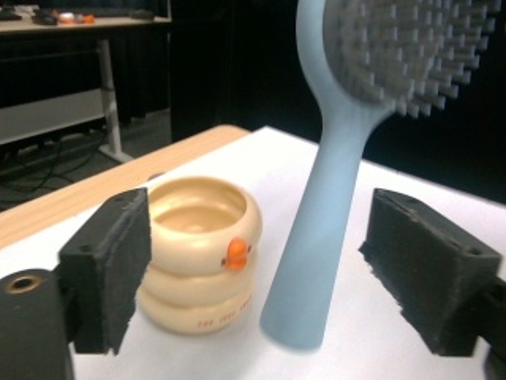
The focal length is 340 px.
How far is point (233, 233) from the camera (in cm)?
23.8
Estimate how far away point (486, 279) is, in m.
0.071
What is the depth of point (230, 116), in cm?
147.4
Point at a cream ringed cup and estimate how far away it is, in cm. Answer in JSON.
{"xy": [200, 254], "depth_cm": 23.0}
